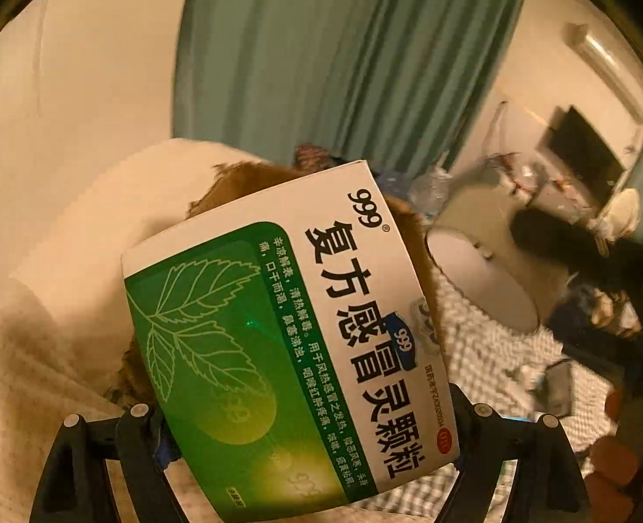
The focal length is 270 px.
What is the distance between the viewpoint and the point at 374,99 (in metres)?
1.366

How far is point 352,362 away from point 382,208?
4.5 cm

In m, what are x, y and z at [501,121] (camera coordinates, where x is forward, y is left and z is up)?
(1.138, -1.047, 0.843)

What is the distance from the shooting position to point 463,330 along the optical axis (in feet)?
1.228

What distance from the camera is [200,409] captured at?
0.061m

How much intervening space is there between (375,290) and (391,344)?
0.051 ft

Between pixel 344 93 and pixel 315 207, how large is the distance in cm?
158.8

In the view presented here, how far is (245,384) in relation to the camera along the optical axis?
6.4 cm

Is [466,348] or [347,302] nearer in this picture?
[347,302]

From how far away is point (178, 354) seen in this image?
0.065m

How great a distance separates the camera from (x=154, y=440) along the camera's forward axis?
5.6 cm

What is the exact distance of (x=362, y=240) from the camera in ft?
0.243

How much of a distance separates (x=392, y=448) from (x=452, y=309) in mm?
384

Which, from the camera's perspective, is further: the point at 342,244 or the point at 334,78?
the point at 334,78

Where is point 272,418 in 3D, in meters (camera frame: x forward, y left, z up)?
(0.062, 0.013, -0.042)

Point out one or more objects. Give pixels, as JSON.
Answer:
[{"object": "open brown cardboard box", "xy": [243, 181]}]

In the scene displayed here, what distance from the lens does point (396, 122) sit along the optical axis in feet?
4.704

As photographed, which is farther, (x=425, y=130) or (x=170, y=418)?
(x=425, y=130)
